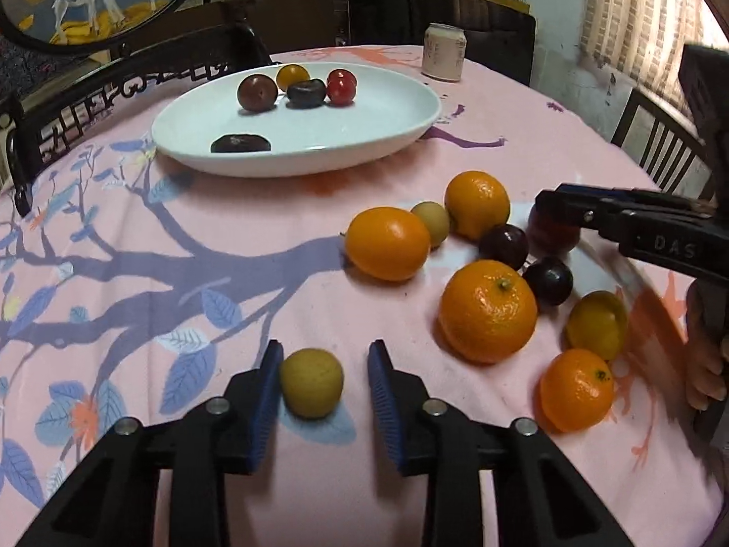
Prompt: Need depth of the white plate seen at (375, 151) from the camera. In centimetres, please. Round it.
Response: 18 cm

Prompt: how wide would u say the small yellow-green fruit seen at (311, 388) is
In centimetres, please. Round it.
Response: 2 cm

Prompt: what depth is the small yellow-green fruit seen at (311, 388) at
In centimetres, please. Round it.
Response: 10 cm

